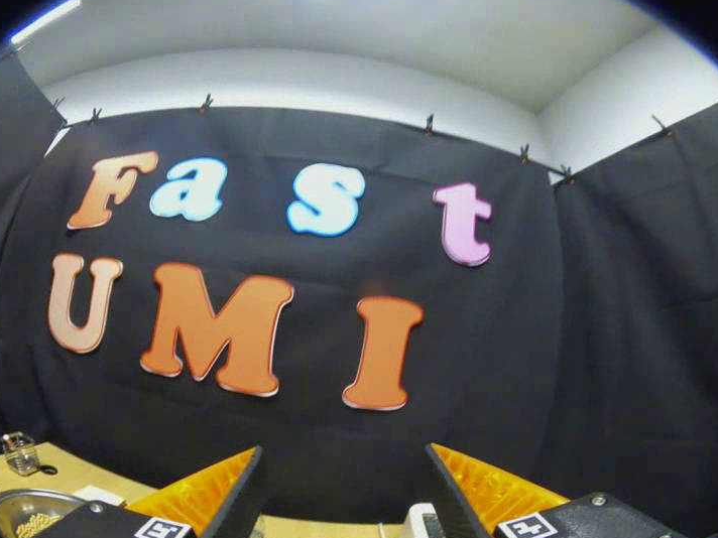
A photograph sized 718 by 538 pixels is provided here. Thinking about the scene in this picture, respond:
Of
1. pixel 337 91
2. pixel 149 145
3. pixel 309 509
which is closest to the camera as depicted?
pixel 309 509

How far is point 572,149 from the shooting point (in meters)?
1.927

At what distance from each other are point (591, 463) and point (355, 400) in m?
0.675

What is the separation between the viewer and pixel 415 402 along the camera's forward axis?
0.701 m

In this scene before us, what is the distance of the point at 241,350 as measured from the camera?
66.5 centimetres

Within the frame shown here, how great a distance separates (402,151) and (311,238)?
1.595 feet

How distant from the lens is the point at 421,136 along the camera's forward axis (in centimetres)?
106.1

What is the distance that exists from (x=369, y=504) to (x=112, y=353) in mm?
775

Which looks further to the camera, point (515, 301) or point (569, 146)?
point (569, 146)

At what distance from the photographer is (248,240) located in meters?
0.756

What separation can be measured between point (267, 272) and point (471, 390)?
0.605m

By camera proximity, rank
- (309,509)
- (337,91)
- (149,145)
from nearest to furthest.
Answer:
1. (309,509)
2. (149,145)
3. (337,91)

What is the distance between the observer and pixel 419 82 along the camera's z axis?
200.3 centimetres

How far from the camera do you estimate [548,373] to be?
77.5 cm

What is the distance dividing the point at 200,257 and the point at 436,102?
2060 millimetres

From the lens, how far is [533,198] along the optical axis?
1024 millimetres

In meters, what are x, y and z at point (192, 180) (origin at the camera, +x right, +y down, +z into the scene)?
(-0.458, -0.296, 0.790)

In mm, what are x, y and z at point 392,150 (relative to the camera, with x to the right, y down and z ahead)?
(111, -439, 982)

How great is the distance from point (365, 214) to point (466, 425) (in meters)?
0.679

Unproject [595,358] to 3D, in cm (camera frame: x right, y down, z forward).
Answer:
(65.2, 24.5, 67.6)

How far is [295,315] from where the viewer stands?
0.718 meters

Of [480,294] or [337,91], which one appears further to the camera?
[337,91]

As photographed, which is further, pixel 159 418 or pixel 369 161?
pixel 369 161
